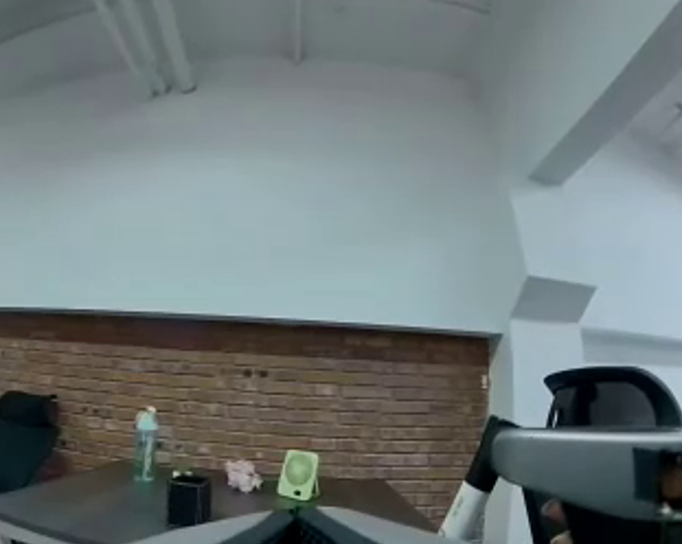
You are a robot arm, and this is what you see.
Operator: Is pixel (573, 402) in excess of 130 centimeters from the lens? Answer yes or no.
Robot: No
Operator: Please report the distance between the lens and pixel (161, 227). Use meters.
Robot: 1.49 meters
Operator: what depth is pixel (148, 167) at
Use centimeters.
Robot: 162 centimeters
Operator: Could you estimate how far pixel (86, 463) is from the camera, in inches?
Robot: 44 inches
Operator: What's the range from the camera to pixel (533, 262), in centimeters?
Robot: 141 centimeters
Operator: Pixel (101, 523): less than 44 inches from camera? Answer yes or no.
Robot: Yes
